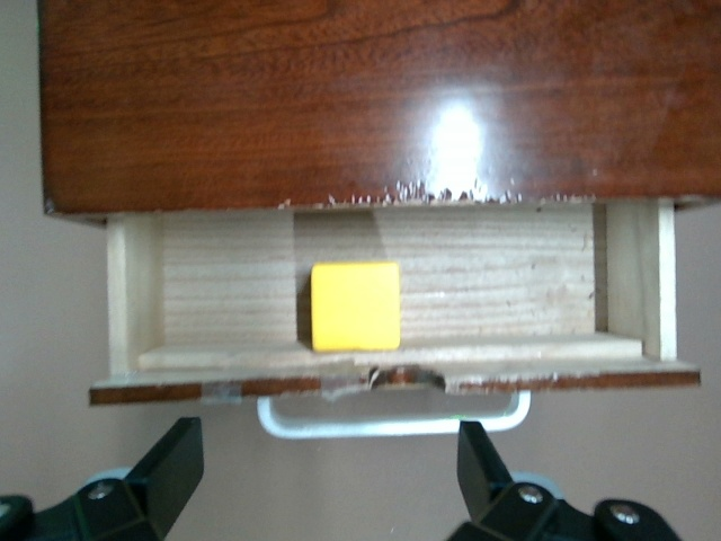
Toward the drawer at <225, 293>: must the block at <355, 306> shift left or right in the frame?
left

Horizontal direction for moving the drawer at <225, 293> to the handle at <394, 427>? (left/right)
right

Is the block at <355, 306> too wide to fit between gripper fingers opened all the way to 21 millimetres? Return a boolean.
true

